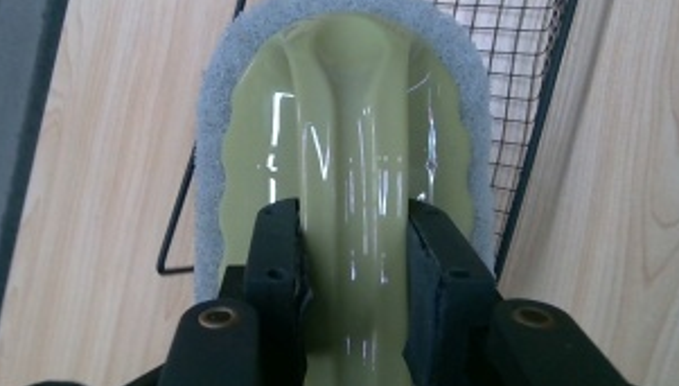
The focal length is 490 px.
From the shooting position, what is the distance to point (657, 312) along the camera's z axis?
26.2cm

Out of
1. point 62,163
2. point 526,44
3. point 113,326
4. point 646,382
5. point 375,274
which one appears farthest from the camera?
point 62,163

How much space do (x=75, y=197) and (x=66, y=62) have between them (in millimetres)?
121

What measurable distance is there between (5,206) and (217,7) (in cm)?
121.6

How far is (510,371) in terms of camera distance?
6.4cm

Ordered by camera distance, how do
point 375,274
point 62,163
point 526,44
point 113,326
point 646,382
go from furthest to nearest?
point 62,163, point 113,326, point 526,44, point 646,382, point 375,274

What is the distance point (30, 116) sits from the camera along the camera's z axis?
1.242 meters

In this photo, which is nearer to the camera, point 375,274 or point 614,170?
point 375,274

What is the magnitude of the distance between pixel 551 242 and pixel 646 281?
0.048 m

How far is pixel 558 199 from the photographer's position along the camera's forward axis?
28.1 centimetres

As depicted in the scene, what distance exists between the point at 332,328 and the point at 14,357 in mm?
456

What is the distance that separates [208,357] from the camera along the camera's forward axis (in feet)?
0.200

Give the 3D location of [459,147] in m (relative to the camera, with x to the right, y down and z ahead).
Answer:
(0.027, -0.010, 0.115)

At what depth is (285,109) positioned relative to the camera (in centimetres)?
9.7

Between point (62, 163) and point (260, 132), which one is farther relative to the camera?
point (62, 163)

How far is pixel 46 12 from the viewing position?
1247 mm

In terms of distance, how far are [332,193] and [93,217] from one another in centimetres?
36.7

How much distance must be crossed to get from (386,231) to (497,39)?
247mm

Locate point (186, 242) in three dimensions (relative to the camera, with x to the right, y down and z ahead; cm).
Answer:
(-11.6, 3.7, 36.0)

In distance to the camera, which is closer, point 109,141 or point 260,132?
point 260,132

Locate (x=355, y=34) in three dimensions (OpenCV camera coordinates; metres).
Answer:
(0.003, -0.030, 0.094)

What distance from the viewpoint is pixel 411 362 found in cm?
8.6

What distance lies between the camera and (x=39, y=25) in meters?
1.253
